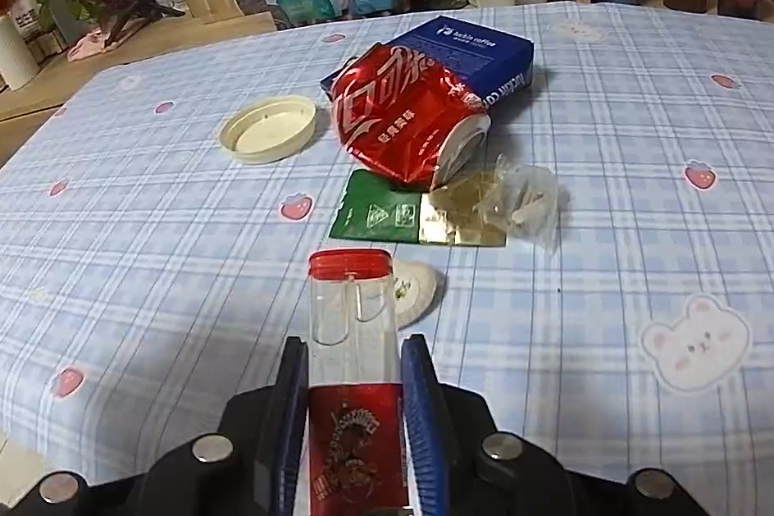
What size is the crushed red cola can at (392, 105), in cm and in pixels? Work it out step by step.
Physical span ≈ 9.9 cm
Edge pixels: (347, 65), (460, 164)
Apparent span = √((460 - 347)² + (164 - 65)²) = 150 px
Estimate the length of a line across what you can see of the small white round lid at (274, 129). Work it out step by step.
Physical span ≈ 9.1 cm
Edge pixels: (220, 144), (315, 118)
Apparent span = √((315 - 220)² + (144 - 118)²) = 98 px
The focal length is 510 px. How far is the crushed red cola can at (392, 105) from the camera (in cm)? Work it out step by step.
Depth = focal length × physical span / apparent span = 510 × 9.9 / 150 = 33.7 cm
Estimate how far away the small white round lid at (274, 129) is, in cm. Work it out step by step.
Depth = focal length × physical span / apparent span = 510 × 9.1 / 98 = 47.4 cm
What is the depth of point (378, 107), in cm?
33.6
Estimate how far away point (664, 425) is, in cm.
19.4
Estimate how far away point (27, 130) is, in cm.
100.3
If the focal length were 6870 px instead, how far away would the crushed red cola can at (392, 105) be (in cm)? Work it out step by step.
Depth = focal length × physical span / apparent span = 6870 × 9.9 / 150 = 453.4 cm
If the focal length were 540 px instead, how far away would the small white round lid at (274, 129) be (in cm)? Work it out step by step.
Depth = focal length × physical span / apparent span = 540 × 9.1 / 98 = 50.1 cm
